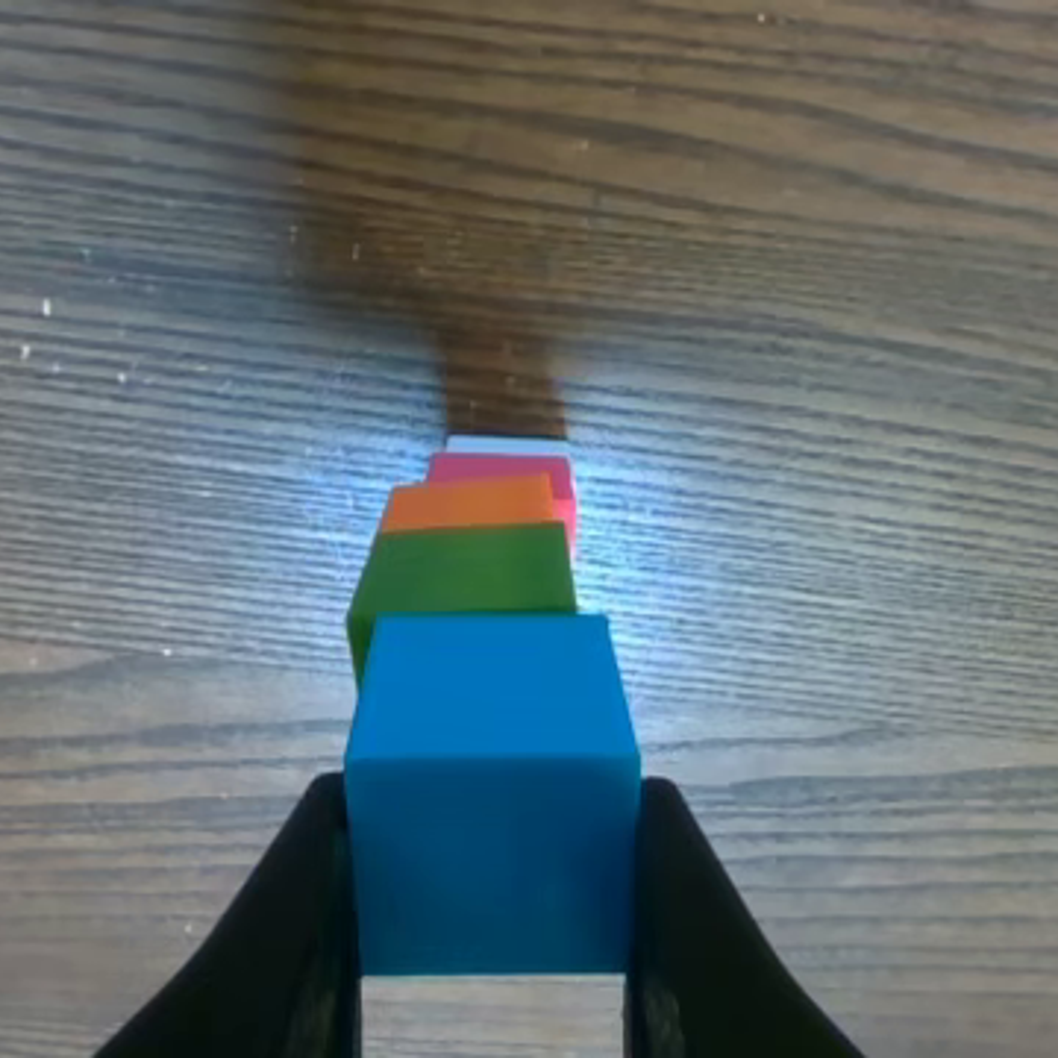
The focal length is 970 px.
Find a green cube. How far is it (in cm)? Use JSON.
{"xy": [445, 571], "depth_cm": 12.0}
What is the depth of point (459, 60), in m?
0.179
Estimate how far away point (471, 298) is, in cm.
19.5
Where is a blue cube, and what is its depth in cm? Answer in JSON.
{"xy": [489, 762], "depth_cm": 8.3}
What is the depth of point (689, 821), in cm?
8.3
